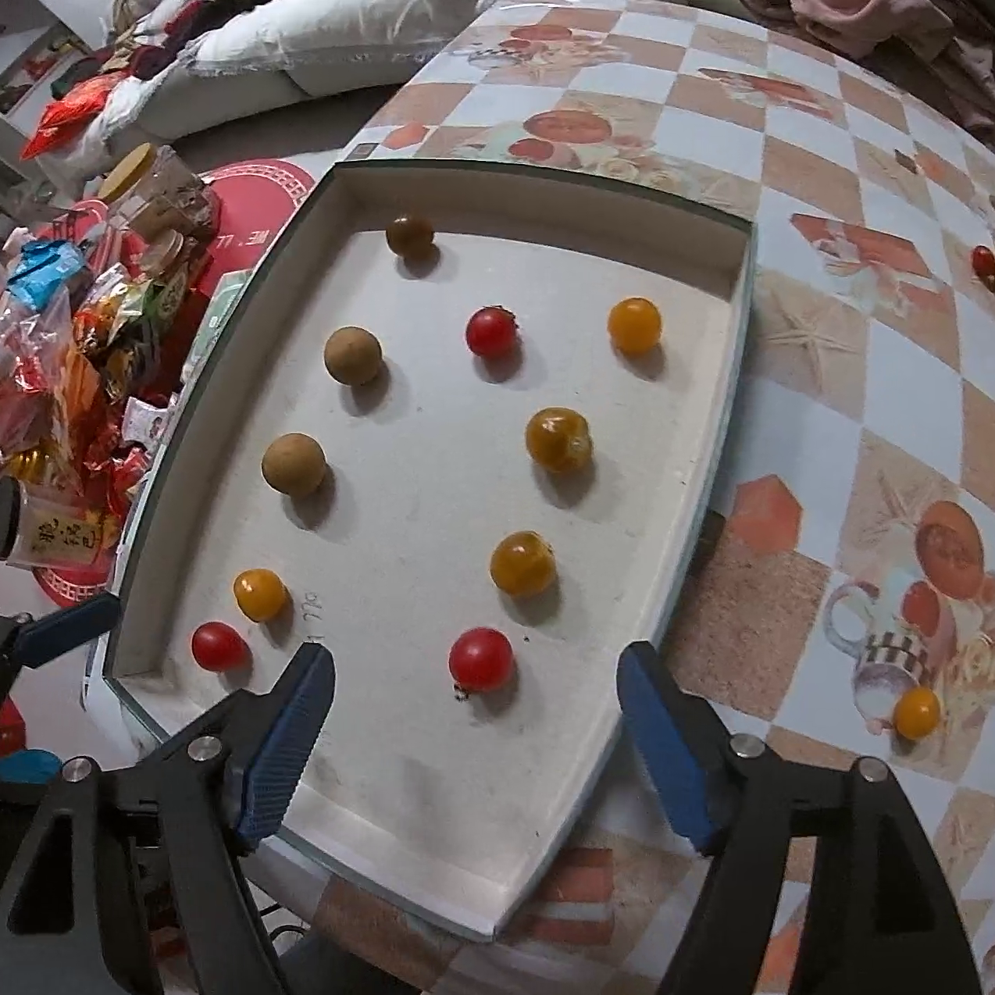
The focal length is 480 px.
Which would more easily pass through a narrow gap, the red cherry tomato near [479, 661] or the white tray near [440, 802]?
the red cherry tomato

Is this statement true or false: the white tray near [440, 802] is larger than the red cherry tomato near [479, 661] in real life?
true

